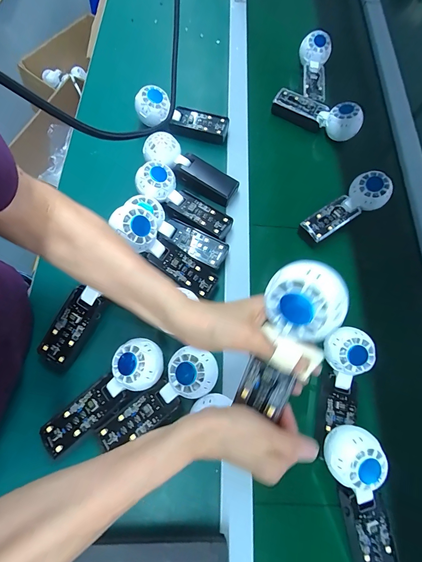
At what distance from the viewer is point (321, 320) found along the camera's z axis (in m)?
0.210

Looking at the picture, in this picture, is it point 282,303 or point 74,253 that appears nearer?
point 282,303

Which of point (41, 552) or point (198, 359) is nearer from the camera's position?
point (41, 552)

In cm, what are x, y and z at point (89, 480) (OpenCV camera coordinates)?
(-9.8, 16.0, 22.8)

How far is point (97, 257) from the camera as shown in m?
0.273

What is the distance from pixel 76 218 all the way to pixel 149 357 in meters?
0.182

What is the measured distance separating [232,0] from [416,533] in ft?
4.431

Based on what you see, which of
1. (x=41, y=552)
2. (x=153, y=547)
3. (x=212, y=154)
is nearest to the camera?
(x=41, y=552)

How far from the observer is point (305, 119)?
55.7 cm

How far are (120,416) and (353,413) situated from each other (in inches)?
11.89

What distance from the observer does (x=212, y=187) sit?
468 millimetres

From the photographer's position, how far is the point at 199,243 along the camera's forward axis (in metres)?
0.436

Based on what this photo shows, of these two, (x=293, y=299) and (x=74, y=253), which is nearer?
(x=293, y=299)

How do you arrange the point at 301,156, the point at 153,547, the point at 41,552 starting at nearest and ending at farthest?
the point at 41,552
the point at 153,547
the point at 301,156

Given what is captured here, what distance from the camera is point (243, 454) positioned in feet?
0.789

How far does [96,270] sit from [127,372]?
137mm

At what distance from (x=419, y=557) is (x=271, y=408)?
70.3cm

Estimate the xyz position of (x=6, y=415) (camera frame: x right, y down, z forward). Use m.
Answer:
(-0.268, 0.177, 0.371)

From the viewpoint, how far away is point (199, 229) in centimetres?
44.2

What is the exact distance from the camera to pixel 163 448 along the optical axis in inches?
9.49

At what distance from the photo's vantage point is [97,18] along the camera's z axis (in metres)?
1.269

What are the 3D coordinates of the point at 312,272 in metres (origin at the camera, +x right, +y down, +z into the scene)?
(0.077, -0.007, 0.216)

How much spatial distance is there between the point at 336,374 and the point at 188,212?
1.060 ft
